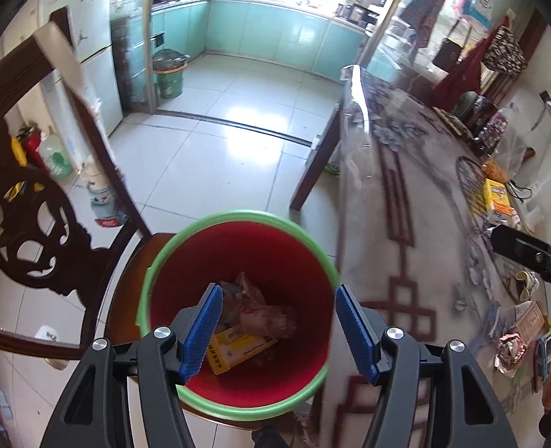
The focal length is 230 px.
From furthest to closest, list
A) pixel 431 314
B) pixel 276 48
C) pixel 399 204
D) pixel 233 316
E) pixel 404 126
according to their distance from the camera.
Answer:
pixel 276 48 → pixel 404 126 → pixel 233 316 → pixel 399 204 → pixel 431 314

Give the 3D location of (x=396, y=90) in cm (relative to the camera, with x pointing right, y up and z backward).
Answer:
(36.0, 40.5, -52.5)

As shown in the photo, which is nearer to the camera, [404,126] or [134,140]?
[404,126]

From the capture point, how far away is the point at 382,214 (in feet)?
0.797

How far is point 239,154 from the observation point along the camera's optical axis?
49.51 inches

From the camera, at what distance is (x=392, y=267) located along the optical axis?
8.25 inches

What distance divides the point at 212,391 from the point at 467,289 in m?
0.353

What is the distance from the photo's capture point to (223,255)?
0.334m

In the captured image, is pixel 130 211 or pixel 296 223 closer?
pixel 130 211

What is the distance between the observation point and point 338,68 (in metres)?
1.957

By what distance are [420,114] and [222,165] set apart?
3.236 feet

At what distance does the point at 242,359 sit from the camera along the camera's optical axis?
1.105 ft

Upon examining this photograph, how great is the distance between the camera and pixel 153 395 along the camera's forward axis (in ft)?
0.142

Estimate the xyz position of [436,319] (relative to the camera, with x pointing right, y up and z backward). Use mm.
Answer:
(178, -105, -190)

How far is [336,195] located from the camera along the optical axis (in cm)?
124.3

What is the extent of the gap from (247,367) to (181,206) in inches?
33.89

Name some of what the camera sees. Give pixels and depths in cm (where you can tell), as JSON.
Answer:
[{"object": "yellow box", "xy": [238, 347], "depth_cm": 34.5}, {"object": "chair", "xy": [31, 238]}, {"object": "red bin", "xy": [242, 249], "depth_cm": 33.2}]

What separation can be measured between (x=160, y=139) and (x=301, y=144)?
902 mm
